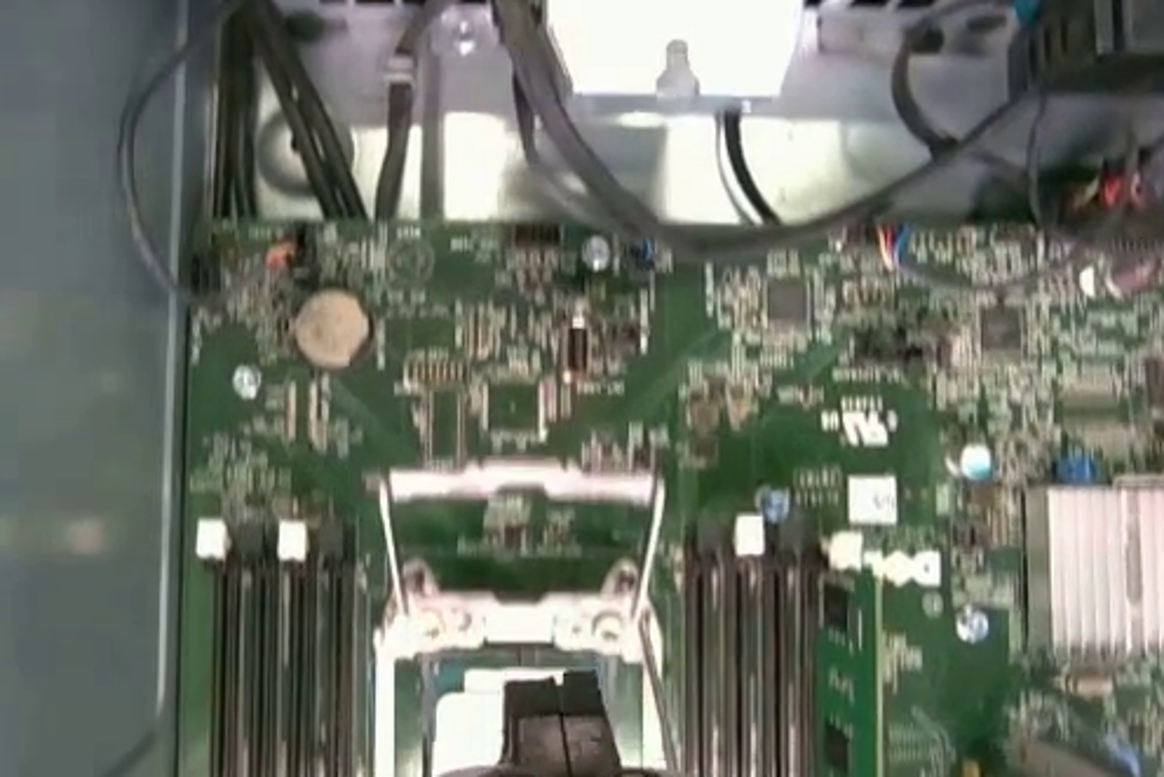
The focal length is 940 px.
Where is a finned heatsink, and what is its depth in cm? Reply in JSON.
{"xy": [1125, 557], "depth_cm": 23.7}
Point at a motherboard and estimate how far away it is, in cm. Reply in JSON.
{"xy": [885, 529], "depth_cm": 24.8}
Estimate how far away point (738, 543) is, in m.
0.231
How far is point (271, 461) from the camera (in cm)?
25.1
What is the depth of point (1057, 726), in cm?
24.4
